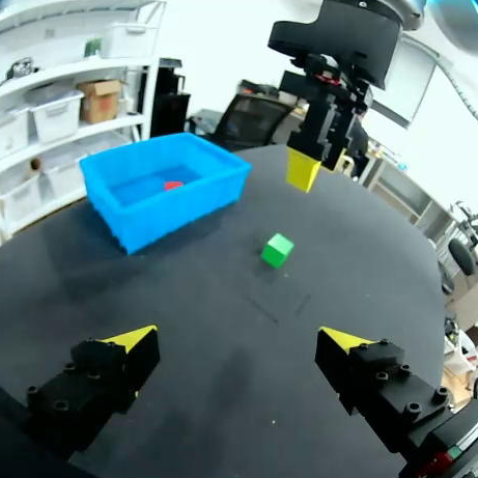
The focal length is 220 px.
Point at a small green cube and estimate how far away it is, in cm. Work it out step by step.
Location: (280, 247)
Opposite edges: (269, 263), (285, 238)
Size in pixels = sqrt((285 - 269)^2 + (263 - 238)^2) = 30 px
Real size ≈ 4.1 cm
Distance = focal length * real size / size in pixels = 220 * 4.1 / 30 = 30.1 cm
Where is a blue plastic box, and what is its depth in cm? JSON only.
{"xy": [128, 176], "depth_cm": 33.6}
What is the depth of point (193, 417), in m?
0.15
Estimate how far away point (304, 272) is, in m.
0.30
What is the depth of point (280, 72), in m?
2.19
